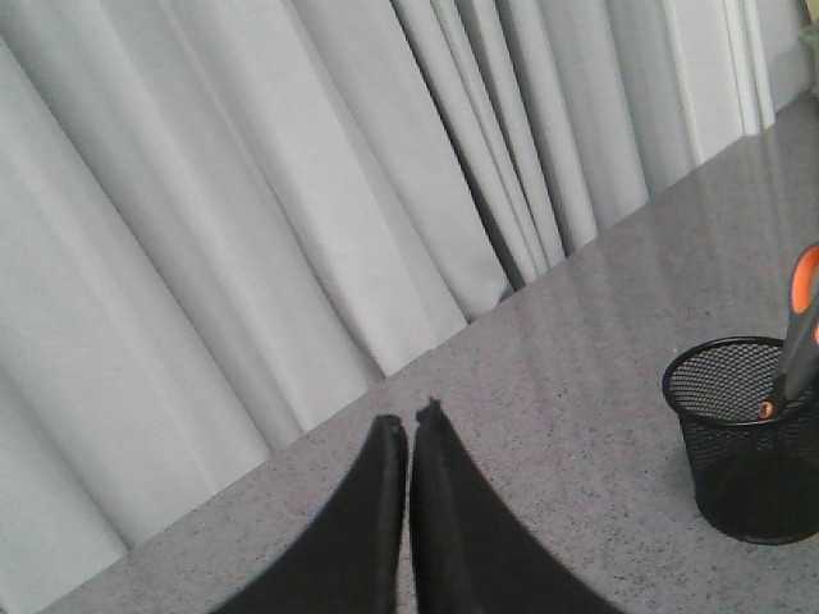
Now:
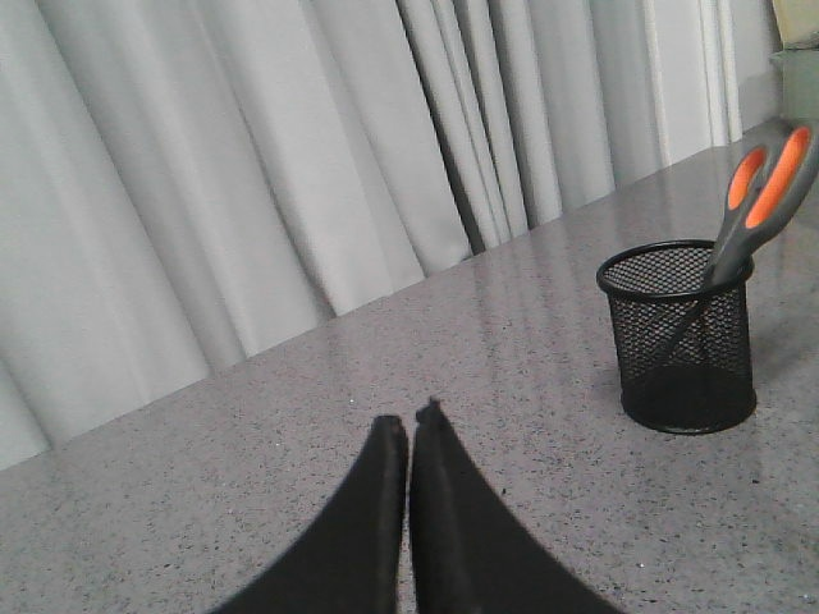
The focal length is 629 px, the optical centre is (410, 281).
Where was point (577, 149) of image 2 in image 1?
[607, 163]
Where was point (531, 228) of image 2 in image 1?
[568, 254]
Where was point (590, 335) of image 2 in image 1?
[650, 405]
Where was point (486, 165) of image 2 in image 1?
[517, 200]
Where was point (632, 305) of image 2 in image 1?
[704, 428]
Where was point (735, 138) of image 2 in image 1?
[767, 123]
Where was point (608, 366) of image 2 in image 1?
[675, 449]
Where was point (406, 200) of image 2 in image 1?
[439, 246]
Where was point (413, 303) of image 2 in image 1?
[461, 360]
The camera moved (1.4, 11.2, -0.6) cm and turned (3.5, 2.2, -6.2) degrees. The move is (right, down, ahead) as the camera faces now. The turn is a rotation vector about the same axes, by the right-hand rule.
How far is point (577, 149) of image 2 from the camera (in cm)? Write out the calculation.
Same point in image 1: (607, 163)
Lens distortion: small
Without the rotation = (607, 163) rotated by (-3.5, -2.2, 6.2) degrees = (589, 224)
Disparity in y = 224 - 149 = 75 px
Pixels from centre = 224 - 281 = -57 px
Depth = (focal length × move down - pixels from centre × move ahead) / disparity = (629 × 11.2 - (-57) × (-0.6)) / 75 = (7044.8 - 34.2) / 75 = 7010.6 / 75 = 93.5 cm
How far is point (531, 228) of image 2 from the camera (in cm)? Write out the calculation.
Same point in image 1: (568, 254)
Lens distortion: small
Without the rotation = (568, 254) rotated by (-3.5, -2.2, 6.2) degrees = (543, 308)
Disparity in y = 308 - 228 = 80 px
Pixels from centre = 308 - 281 = 27 px
Depth = (focal length × move down - pixels from centre × move ahead) / disparity = (629 × 11.2 - 27 × (-0.6)) / 80 = (7044.8 - (-16.2)) / 80 = 7061 / 80 = 88.3 cm
